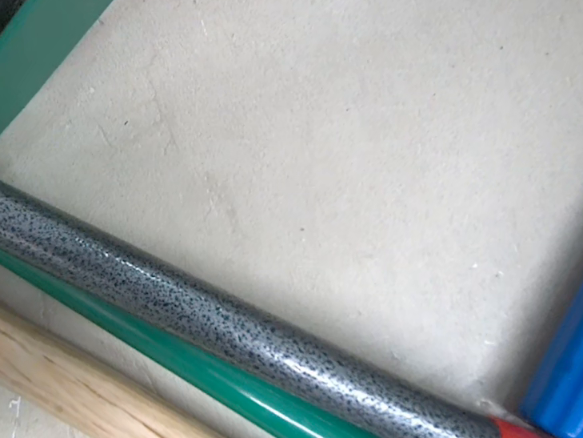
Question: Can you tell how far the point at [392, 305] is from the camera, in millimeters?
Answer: 239 mm

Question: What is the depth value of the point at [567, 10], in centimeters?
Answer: 26.3 cm

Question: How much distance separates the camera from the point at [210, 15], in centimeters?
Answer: 23.8 cm

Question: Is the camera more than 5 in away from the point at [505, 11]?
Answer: yes

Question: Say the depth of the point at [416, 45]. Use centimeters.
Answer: 25.1 cm

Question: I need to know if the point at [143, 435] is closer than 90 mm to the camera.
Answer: no

